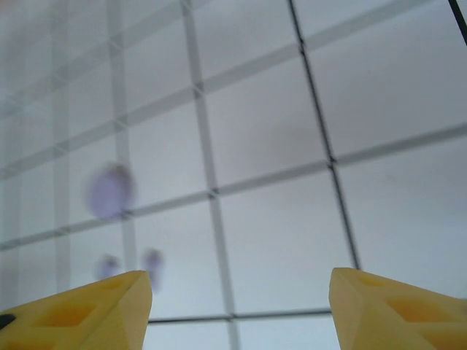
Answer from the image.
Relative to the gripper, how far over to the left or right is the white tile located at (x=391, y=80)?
Right 0.108 metres.
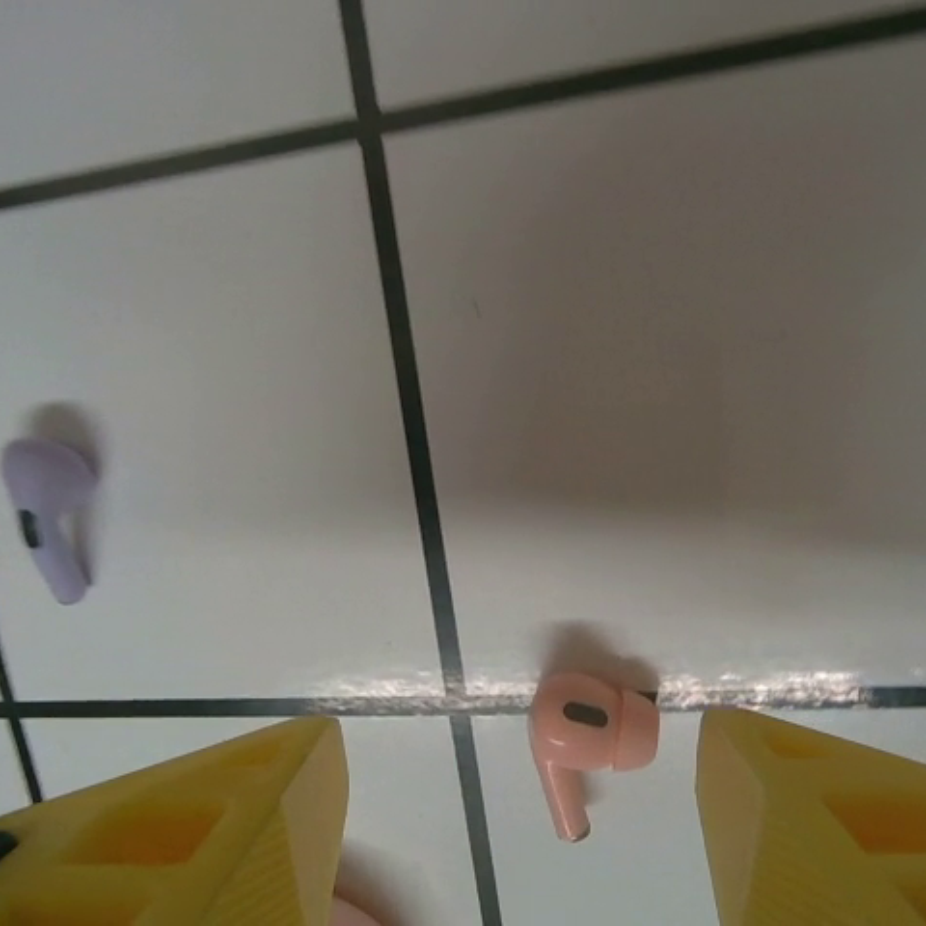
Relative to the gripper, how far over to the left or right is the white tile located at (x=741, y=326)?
Right 0.034 metres.
